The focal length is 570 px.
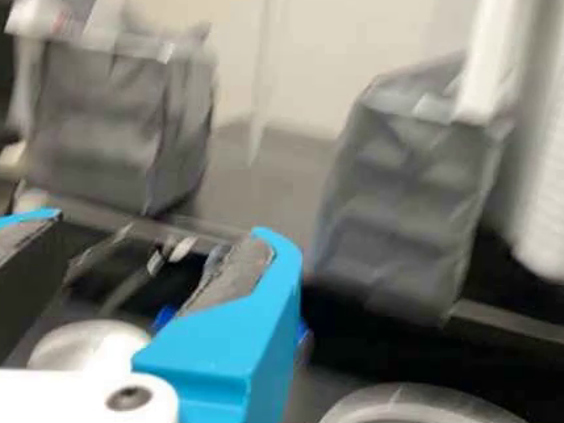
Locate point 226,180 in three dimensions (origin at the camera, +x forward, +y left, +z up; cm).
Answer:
(50.6, 4.8, 2.7)

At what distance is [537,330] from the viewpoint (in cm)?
35.4

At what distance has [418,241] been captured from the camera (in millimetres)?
325

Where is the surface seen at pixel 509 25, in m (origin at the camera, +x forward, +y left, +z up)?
(0.286, -0.116, 0.095)

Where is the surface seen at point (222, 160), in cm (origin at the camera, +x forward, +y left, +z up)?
(56.7, 5.8, 5.0)

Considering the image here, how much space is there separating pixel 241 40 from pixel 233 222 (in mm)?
605

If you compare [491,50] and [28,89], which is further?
[28,89]

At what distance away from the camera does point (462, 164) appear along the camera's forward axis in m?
0.305

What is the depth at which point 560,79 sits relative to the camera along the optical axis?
0.995 ft

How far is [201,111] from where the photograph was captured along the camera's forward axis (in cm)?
43.1

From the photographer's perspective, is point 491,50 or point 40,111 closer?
point 491,50

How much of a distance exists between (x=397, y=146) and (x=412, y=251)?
0.204 feet

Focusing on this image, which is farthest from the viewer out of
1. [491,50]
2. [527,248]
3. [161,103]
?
[161,103]

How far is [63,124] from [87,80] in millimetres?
34

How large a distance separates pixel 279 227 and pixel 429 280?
0.404 ft

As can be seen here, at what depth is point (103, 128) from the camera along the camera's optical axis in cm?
37.9

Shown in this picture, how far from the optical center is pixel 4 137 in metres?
0.425

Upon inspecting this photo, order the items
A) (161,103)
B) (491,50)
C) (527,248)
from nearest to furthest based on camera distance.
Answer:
(491,50), (527,248), (161,103)

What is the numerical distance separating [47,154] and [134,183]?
63mm

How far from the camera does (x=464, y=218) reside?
31.4 cm

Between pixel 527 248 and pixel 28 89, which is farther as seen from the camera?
pixel 28 89

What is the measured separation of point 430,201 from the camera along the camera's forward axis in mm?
316

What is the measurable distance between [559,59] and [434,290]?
14.7 centimetres
